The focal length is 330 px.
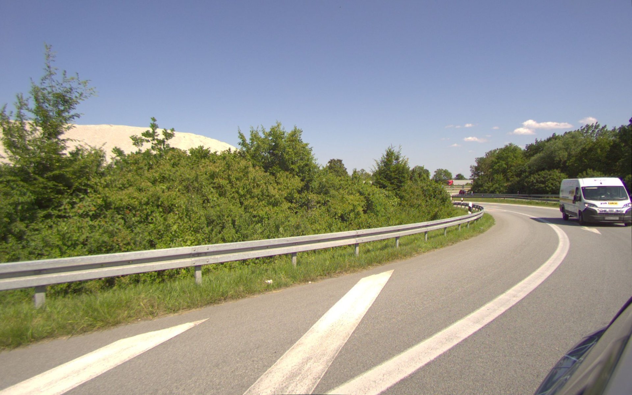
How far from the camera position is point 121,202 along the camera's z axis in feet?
24.8

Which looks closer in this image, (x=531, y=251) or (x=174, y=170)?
(x=531, y=251)

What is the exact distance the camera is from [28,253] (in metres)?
5.80

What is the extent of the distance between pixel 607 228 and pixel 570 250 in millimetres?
8058

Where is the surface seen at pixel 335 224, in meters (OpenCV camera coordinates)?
(0.94, 1.14, 12.66)

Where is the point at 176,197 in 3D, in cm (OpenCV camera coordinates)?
(-365, 8, 879)

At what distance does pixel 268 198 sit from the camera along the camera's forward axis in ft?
34.7

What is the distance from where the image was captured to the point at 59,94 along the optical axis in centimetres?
704

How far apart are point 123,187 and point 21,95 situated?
9.34 feet

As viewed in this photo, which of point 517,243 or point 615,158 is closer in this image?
point 517,243

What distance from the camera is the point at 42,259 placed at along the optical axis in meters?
5.64

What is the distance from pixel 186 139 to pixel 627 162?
5764cm

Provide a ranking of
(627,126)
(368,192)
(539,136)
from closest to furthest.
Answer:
(368,192) → (627,126) → (539,136)

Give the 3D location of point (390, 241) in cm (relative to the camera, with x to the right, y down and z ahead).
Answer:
(248, 146, 1030)

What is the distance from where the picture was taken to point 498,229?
15141 millimetres

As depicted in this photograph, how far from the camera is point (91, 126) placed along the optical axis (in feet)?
93.2

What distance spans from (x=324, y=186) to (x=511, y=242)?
23.3ft

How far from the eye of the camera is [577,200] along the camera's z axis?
720 inches

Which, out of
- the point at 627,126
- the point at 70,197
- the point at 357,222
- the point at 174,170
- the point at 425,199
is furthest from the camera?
the point at 627,126

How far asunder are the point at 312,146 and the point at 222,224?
5.65 meters

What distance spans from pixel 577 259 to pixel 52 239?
1143 cm

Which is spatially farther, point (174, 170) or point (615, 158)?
point (615, 158)

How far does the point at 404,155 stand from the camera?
19839mm
